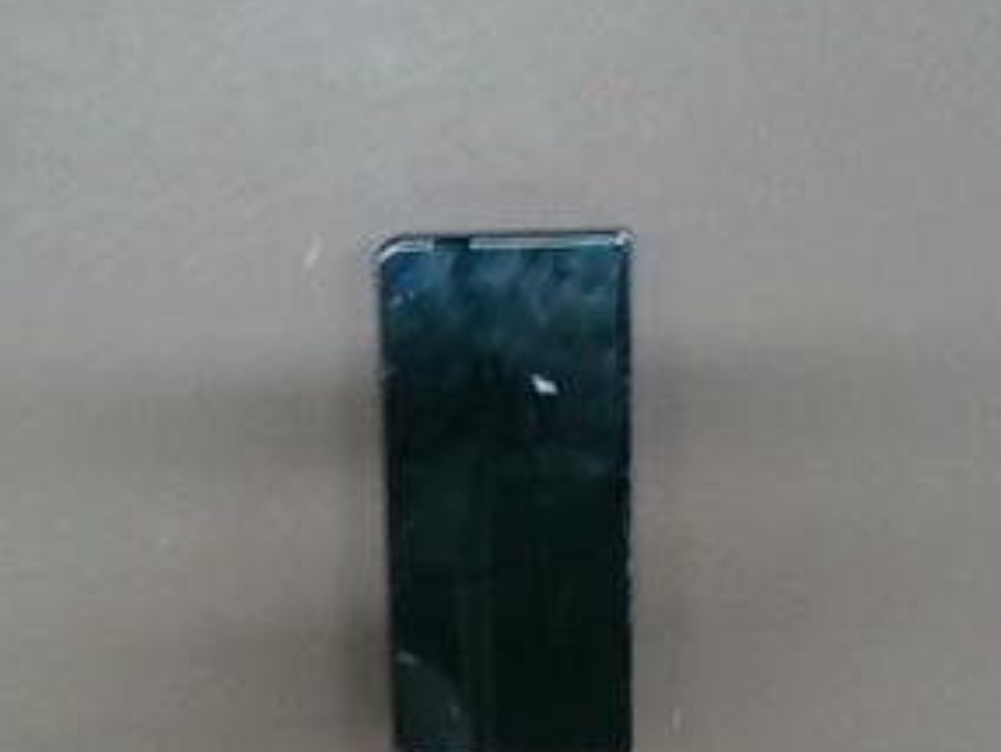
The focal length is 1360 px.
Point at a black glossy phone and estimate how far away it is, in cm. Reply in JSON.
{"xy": [502, 323], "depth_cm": 37.8}
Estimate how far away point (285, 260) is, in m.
0.383
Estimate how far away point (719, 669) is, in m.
0.406
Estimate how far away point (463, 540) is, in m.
0.389
